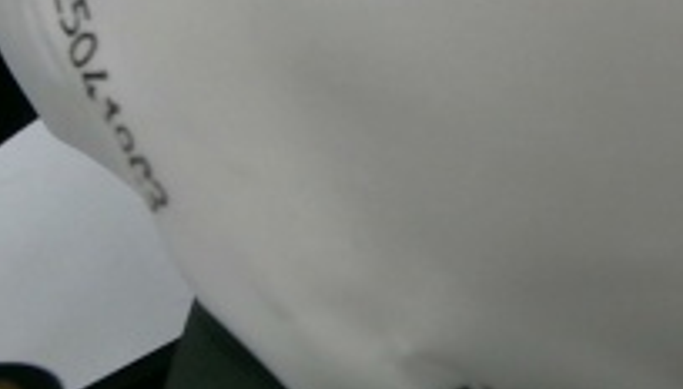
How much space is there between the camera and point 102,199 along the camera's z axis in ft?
1.001

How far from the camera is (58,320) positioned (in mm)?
265

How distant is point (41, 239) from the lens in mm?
304

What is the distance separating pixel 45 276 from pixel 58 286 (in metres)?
0.011

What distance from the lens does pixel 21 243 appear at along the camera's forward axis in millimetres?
307

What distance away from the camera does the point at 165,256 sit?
262mm

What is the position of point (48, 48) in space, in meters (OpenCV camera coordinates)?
(-0.030, -0.015, 0.079)

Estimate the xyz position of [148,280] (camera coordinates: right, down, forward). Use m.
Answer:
(-0.063, 0.028, 0.258)

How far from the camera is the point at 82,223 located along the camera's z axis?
11.75 inches

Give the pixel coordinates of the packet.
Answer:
(647, 48)

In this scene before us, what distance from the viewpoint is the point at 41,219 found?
314 millimetres

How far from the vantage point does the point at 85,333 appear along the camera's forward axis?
0.834ft

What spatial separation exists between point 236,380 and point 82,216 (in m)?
0.246
